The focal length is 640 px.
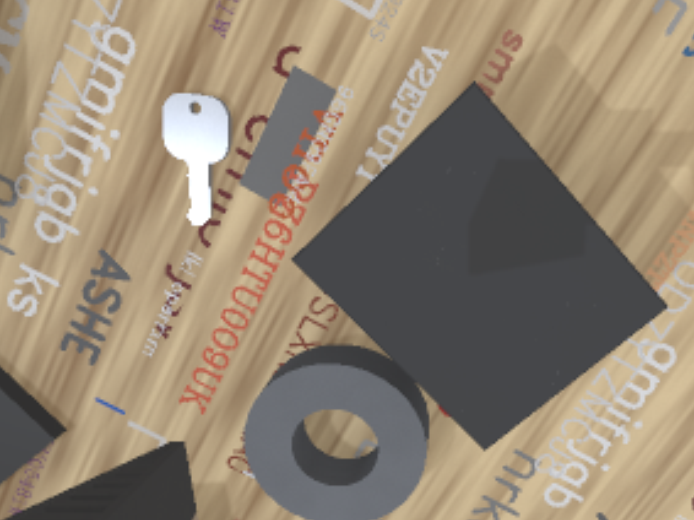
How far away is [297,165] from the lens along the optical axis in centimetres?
22.9

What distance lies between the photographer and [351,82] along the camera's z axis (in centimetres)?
21.8

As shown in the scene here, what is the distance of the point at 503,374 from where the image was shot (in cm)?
18.7

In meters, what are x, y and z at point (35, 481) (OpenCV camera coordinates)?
(-0.127, 0.093, 0.282)

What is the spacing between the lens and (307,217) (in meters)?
0.232

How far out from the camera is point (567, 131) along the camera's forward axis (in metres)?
0.208

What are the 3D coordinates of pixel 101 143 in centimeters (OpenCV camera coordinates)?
(-8.2, -3.9, 24.0)

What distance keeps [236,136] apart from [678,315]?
16.8 centimetres

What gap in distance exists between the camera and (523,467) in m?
0.241

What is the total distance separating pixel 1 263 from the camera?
0.259m

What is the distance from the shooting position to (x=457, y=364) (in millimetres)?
189

